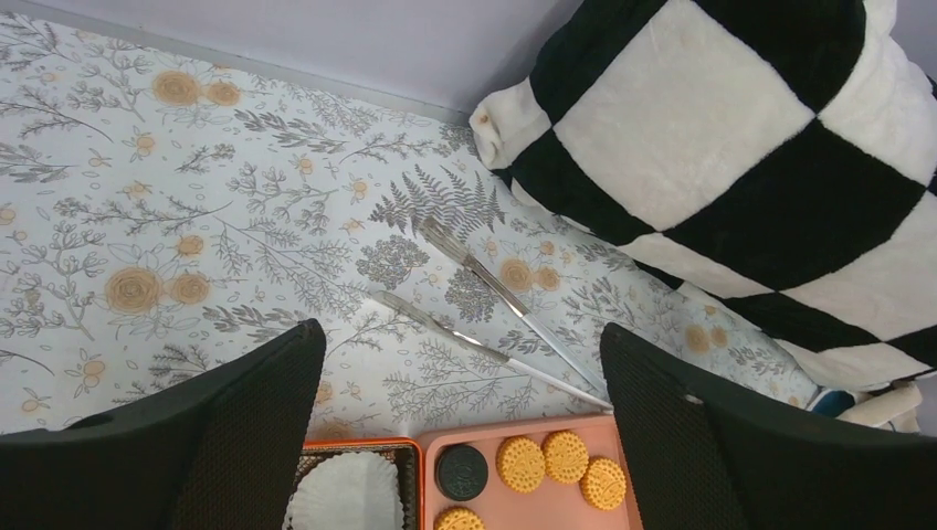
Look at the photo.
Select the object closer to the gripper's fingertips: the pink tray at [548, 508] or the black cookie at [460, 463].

the black cookie

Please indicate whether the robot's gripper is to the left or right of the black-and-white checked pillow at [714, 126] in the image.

left

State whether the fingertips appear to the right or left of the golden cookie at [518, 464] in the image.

left

